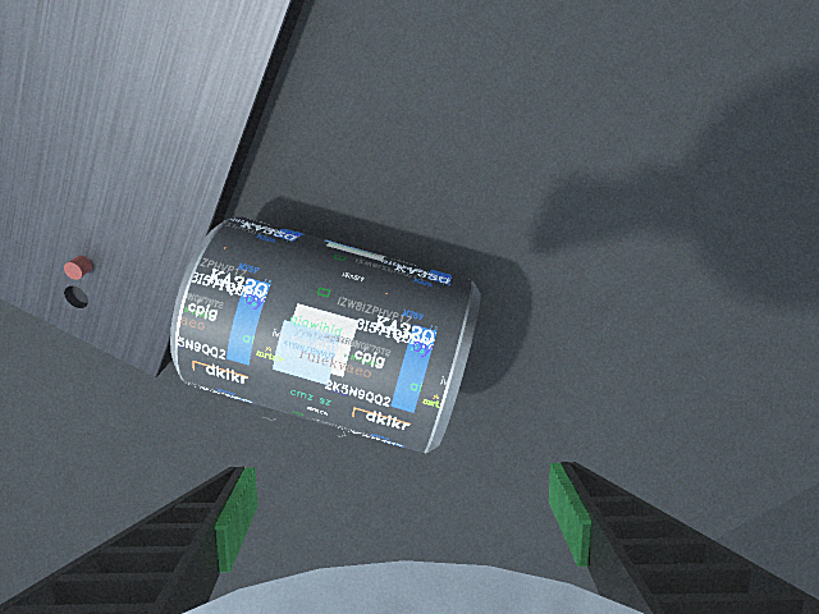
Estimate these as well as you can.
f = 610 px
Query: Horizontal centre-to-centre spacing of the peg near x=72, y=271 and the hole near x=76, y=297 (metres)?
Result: 0.02 m
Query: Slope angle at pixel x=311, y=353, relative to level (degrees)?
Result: 22 degrees
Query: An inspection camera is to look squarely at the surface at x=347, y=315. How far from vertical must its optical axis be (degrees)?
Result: 48 degrees
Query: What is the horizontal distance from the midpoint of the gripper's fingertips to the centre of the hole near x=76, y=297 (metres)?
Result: 0.20 m
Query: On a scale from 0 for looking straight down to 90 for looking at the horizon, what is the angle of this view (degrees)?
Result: 31 degrees
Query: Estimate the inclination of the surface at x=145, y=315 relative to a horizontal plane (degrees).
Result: 0 degrees
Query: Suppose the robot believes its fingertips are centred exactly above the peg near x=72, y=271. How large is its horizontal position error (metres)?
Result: 0.18 m
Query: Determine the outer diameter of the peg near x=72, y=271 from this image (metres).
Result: 0.01 m
